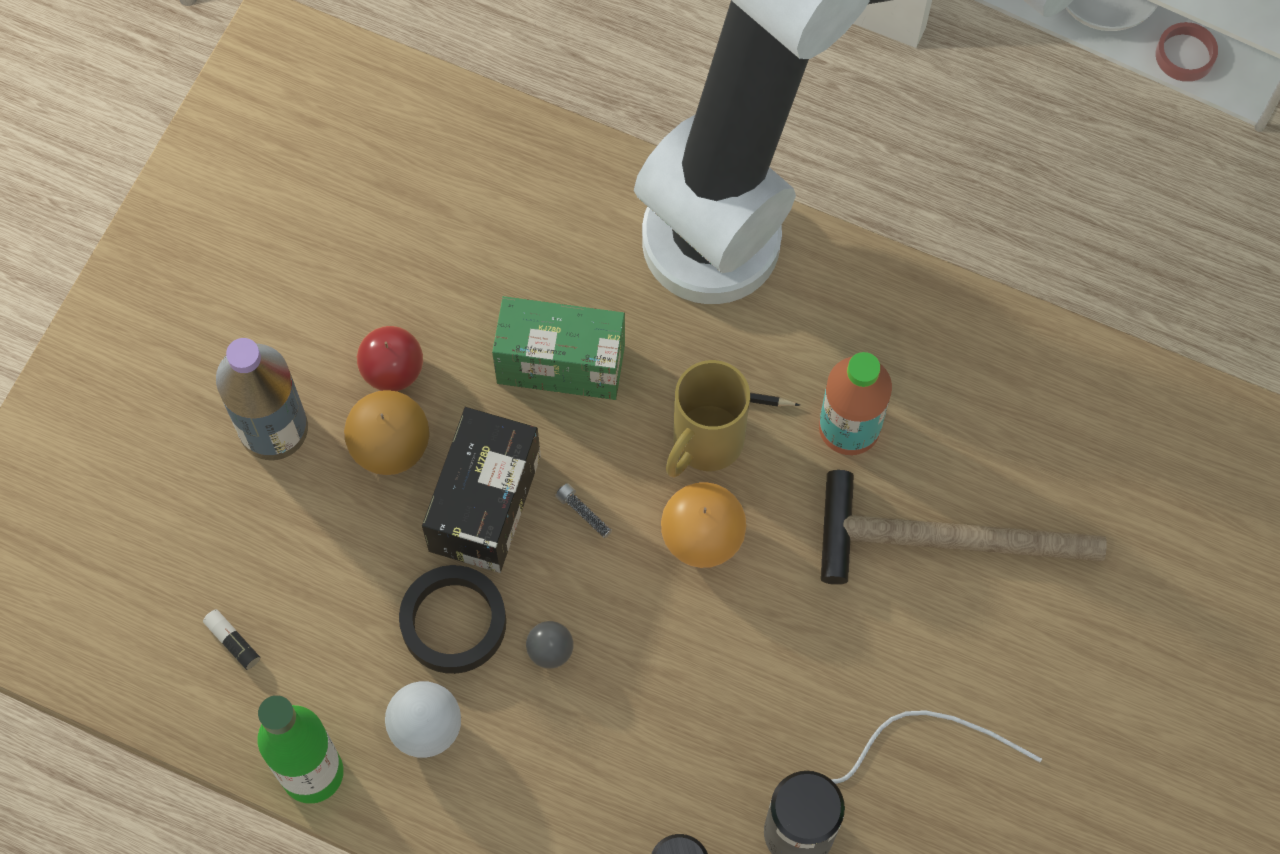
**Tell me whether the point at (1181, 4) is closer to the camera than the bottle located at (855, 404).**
No.

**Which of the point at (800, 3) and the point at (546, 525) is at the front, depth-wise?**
The point at (800, 3).

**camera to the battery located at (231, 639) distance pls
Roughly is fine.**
Around 7 feet.

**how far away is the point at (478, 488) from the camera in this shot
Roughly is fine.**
Around 7 feet.

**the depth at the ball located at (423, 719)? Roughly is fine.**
Around 7 feet.

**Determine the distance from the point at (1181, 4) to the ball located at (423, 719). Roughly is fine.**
Around 6 feet.

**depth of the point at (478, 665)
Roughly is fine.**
Around 7 feet.

